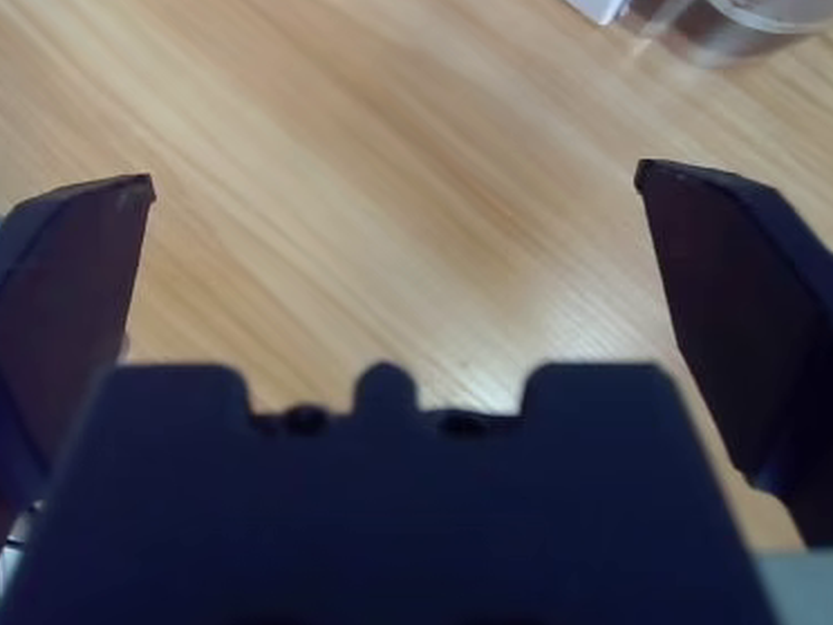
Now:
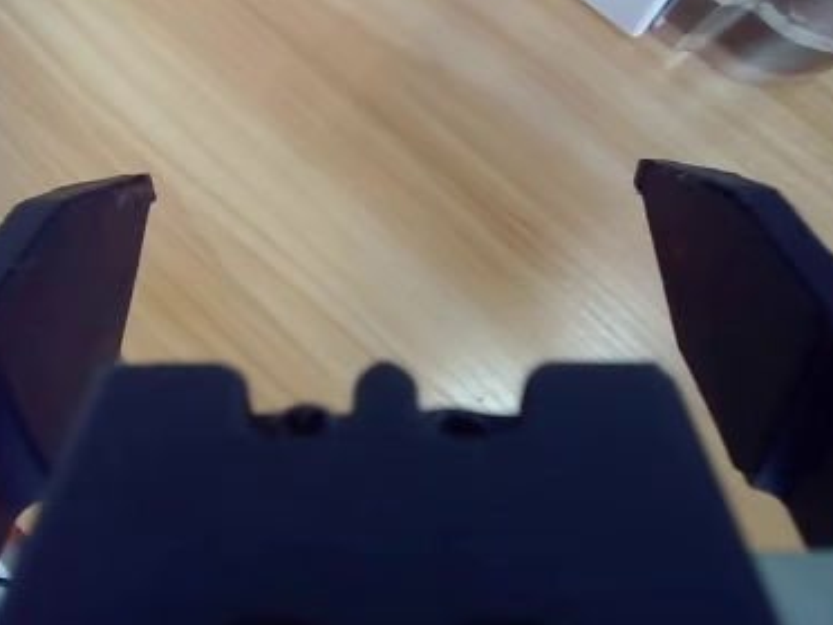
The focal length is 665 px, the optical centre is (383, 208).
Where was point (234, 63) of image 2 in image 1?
[231, 53]
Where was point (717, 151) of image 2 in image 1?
[679, 130]
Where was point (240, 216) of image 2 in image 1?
[238, 196]
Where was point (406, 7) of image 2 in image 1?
[392, 0]
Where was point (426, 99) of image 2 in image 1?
[412, 85]
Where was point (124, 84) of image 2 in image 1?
[127, 73]
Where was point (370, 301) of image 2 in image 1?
[361, 274]
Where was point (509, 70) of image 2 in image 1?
[488, 57]
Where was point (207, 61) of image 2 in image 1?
[206, 51]
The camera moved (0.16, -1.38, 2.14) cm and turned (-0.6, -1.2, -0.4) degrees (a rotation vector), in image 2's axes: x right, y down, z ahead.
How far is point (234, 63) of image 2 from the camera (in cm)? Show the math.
Same point in image 1: (231, 53)
Lens distortion: small
Without the rotation = (231, 53) rotated by (0.6, 1.2, 0.4) degrees = (246, 45)
Disparity in y = 45 - 63 = -18 px
Pixels from centre = 45 - 208 = -163 px
Depth = (focal length · move down - pixels from centre · move ahead) / disparity = (665 · (-1.38) - (-163) · 2.14) / (-18) = (-917.7 - (-348.82)) / (-18) = -568.88 / (-18) = 31.6 cm
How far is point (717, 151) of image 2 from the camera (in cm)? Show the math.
Same point in image 1: (679, 130)
Lens distortion: small
Without the rotation = (679, 130) rotated by (0.6, 1.2, 0.4) degrees = (697, 124)
Disparity in y = 124 - 151 = -27 px
Pixels from centre = 124 - 208 = -84 px
Depth = (focal length · move down - pixels from centre · move ahead) / disparity = (665 · (-1.38) - (-84) · 2.14) / (-27) = (-917.7 - (-179.76)) / (-27) = -737.94 / (-27) = 27.3 cm
